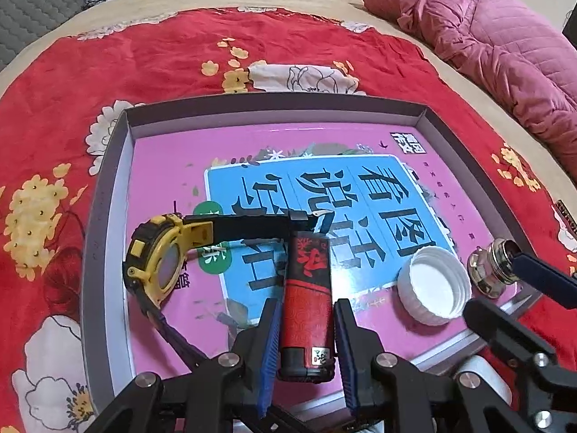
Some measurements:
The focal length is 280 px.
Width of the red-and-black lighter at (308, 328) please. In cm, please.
2.1 cm

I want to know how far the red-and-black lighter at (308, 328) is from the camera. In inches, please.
Around 4.3 in.

